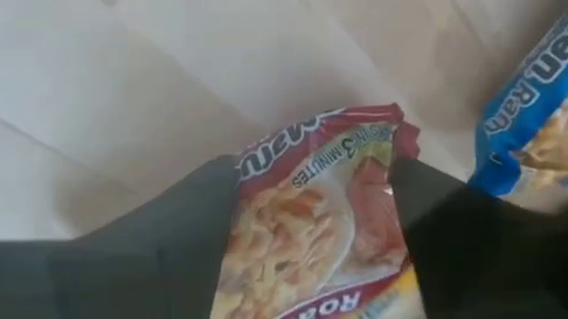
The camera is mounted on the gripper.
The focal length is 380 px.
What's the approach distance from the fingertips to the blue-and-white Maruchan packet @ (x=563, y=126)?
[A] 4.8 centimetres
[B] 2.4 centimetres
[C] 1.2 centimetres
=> B
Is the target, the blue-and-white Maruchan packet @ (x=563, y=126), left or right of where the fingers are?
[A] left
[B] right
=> B
